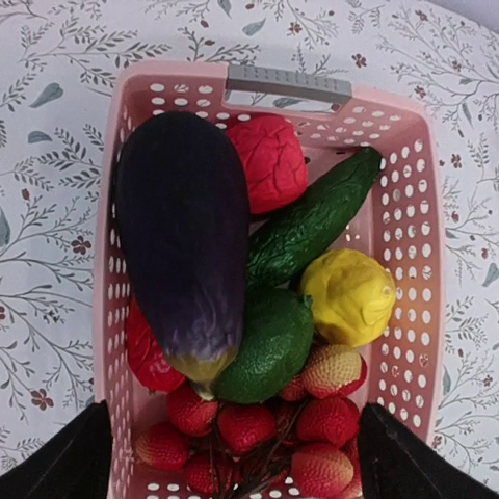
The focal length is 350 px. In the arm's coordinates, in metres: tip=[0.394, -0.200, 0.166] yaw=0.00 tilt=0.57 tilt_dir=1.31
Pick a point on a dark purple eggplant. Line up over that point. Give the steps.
Dark purple eggplant: pixel (180, 182)
Going straight down, the gripper lands at: (211, 366)
Offset right in the image ≈ -0.015 m
Offset up in the image ≈ 0.087 m
Image right, in the arm's axes = (cos(yaw), sin(yaw)) = (cos(0.00), sin(0.00)) = (1.000, 0.000)
Image up, in the arm's axes = (-sin(yaw), cos(yaw)) = (0.000, 1.000)
Move = offset right × image right + offset up × image up = -0.015 × (1.000, 0.000) + 0.087 × (0.000, 1.000) = (-0.015, 0.087) m
New position = tip + move = (0.394, -0.200) + (-0.015, 0.087) = (0.379, -0.113) m
Length of the move = √((-0.015)² + 0.087²) = 0.088 m
Lined up to begin with (within 0.02 m)? 0.088 ≥ 0.02, so no
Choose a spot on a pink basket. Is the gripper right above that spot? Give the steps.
Pink basket: pixel (397, 226)
Going straight down, the gripper lands at: (211, 366)
Offset right in the image ≈ 0.144 m
Offset up in the image ≈ 0.081 m
Image right, in the arm's axes = (cos(yaw), sin(yaw)) = (cos(0.00), sin(0.00)) = (1.000, 0.000)
Image up, in the arm's axes = (-sin(yaw), cos(yaw)) = (0.000, 1.000)
Move = offset right × image right + offset up × image up = 0.144 × (1.000, 0.000) + 0.081 × (0.000, 1.000) = (0.144, 0.081) m
New position = tip + move = (0.394, -0.200) + (0.144, 0.081) = (0.538, -0.119) m
Length of the move = √(0.144² + 0.081²) = 0.165 m
Lined up (within 0.02 m)? 0.165 ≥ 0.02, so no
